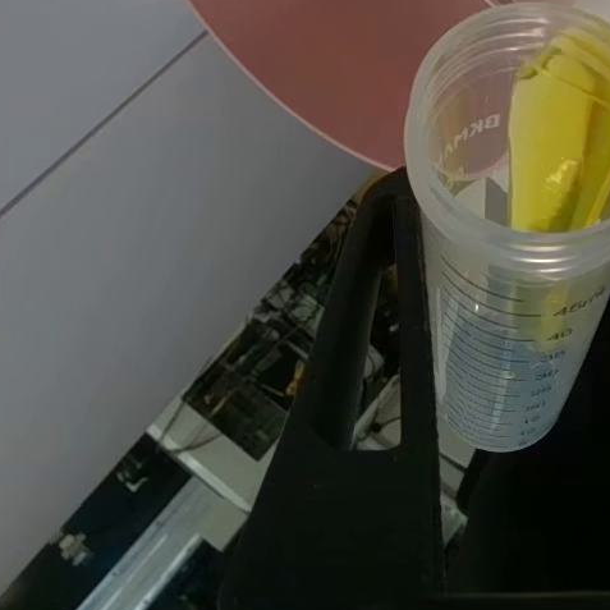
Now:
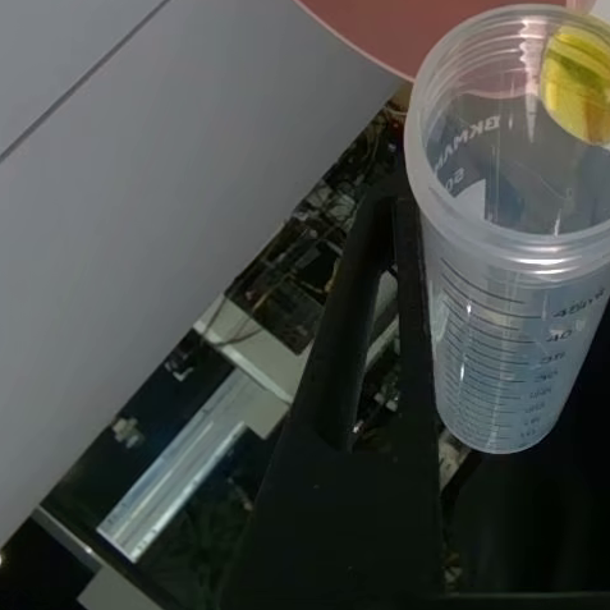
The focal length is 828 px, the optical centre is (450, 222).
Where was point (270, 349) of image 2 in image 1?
[229, 455]
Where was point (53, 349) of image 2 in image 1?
[3, 447]
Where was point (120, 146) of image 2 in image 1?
[84, 236]
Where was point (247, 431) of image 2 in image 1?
[203, 544]
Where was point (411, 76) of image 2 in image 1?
[374, 158]
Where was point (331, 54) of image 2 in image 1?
[296, 149]
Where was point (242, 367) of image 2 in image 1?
[199, 475]
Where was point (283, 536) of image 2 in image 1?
on the gripper
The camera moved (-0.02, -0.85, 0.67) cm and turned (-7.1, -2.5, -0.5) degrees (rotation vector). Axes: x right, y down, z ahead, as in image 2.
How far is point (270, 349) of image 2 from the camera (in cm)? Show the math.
Match in image 1: (229, 455)
Lens distortion: small
With the camera's turn undone = (229, 455) rotated by (7.1, 2.5, 0.5) degrees = (271, 344)
Disparity in y = 344 - 349 = -5 px, too small to triangulate
Depth by eye ≈ 270.4 cm
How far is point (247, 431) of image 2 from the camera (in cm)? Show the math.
Match in image 1: (203, 544)
Lens distortion: small
With the camera's turn undone = (203, 544) rotated by (7.1, 2.5, 0.5) degrees = (248, 426)
Disparity in y = 426 - 431 = -5 px, too small to triangulate
Depth by eye ≈ 285.6 cm
